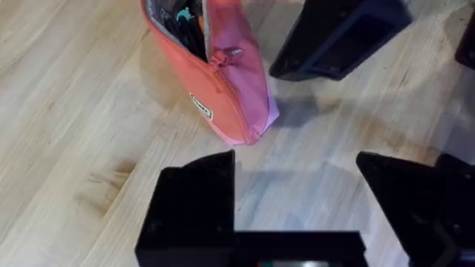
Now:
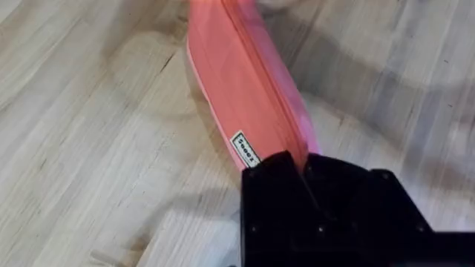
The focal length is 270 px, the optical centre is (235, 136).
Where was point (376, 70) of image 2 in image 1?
hidden
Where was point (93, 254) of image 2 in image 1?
[92, 174]
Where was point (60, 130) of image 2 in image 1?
[64, 79]
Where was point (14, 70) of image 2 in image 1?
[25, 28]
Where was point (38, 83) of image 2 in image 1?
[45, 40]
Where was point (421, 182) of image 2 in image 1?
[350, 128]
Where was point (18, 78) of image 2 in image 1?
[28, 35]
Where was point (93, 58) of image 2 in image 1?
[91, 20]
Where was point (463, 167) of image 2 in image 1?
[386, 118]
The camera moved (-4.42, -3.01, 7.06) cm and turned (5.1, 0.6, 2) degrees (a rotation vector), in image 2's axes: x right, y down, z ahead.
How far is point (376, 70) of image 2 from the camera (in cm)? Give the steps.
In image 1: hidden, so can't triangulate
Depth ≈ 30.9 cm
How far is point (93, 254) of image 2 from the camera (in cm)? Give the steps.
In image 1: (92, 174)
Lens distortion: small
Without the rotation = (92, 174) rotated by (-5.1, -0.6, -2) degrees = (88, 204)
Shift in y = 204 - 254 = -50 px
Pixels from centre = 204 - 136 = 68 px
Depth = (focal length × move down - pixels from centre × move ahead) / shift = (270 × (-3.01) - 68 × 7.06) / (-50) = (-812.7 - 480.08) / (-50) = -1292.78 / (-50) = 25.9 cm
